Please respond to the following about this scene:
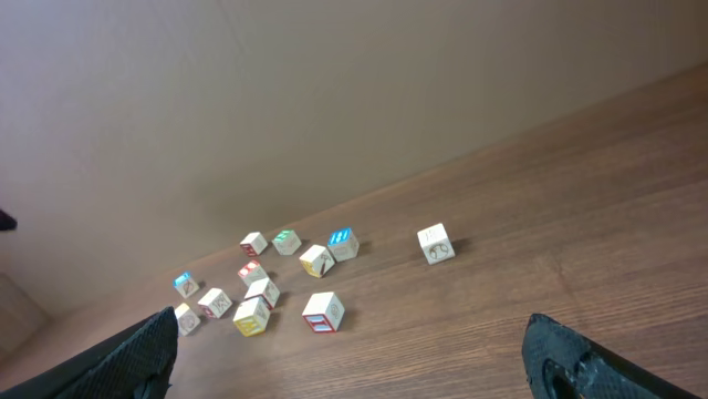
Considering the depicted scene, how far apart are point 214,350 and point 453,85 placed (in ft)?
1.653

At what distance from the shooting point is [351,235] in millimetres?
481

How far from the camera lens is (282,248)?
574 millimetres

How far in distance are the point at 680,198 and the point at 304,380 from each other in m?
0.379

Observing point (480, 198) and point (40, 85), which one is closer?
point (480, 198)

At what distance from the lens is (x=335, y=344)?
361 millimetres

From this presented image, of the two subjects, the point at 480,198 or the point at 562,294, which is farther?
the point at 480,198

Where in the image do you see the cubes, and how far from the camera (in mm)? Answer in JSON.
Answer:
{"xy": [323, 313], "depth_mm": 364}

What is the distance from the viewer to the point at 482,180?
1.643ft

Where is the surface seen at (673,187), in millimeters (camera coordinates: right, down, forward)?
(301, -10, 332)

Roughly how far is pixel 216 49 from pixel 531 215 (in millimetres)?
515

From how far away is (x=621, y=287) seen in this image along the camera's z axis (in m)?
0.271

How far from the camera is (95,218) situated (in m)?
0.743

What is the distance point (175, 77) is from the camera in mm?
593

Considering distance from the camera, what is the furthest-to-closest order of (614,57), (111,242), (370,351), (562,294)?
(111,242) > (614,57) > (370,351) > (562,294)

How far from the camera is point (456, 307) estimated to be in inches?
13.01

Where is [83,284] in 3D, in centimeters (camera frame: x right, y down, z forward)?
(-63.0, 20.2, 83.8)

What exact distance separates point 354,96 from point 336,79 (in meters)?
0.039
